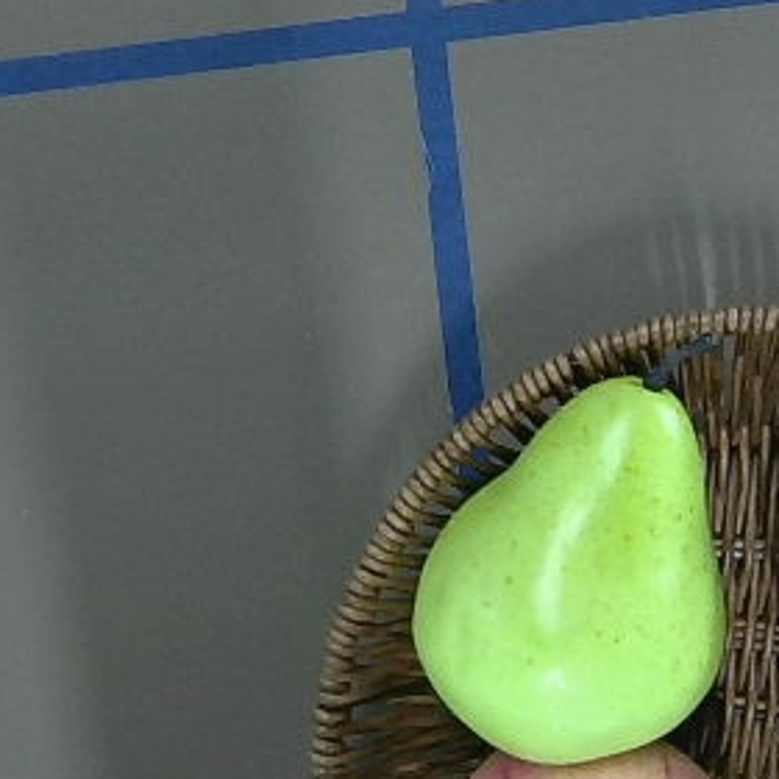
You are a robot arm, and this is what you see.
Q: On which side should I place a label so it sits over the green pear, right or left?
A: right
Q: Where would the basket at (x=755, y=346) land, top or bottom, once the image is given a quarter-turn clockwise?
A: bottom
